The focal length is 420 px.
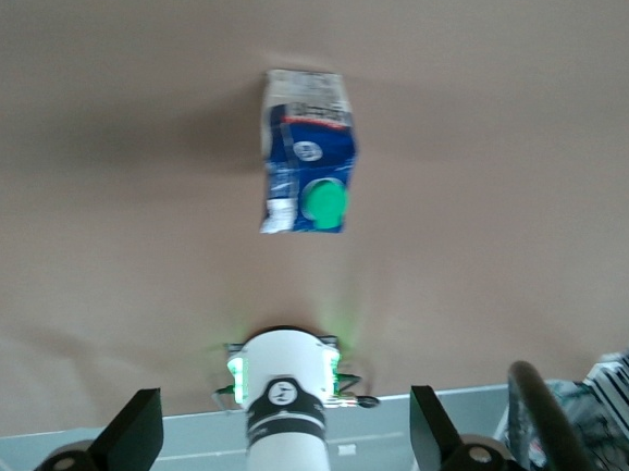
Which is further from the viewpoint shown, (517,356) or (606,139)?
(517,356)

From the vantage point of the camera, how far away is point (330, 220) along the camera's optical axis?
0.319 metres

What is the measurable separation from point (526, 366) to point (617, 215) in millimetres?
607

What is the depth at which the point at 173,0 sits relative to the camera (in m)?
0.396

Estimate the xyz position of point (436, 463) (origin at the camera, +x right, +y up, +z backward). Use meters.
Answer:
(0.034, -0.064, -0.116)

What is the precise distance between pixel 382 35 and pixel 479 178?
227 mm

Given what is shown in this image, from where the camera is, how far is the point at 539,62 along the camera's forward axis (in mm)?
462

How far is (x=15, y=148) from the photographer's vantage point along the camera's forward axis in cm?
46.9

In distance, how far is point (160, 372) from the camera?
73.7 centimetres

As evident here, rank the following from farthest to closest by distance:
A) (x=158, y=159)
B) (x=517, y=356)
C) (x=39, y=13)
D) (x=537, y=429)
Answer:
(x=517, y=356)
(x=158, y=159)
(x=39, y=13)
(x=537, y=429)

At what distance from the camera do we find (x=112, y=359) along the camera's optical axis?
705 mm

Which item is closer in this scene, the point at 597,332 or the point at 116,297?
the point at 116,297

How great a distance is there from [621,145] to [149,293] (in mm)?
673

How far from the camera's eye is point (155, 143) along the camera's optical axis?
18.88 inches

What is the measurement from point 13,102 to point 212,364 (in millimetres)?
493

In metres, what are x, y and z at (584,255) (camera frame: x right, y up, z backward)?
(0.421, -0.031, -0.650)

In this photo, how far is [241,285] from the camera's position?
2.057ft

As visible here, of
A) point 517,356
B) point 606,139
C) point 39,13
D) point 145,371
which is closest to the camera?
point 39,13

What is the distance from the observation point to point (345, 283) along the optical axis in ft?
2.108

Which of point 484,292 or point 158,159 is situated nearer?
point 158,159

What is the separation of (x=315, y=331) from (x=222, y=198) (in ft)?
0.963

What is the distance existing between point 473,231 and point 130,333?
0.552 metres

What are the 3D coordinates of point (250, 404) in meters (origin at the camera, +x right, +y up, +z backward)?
(-0.096, -0.253, -0.627)
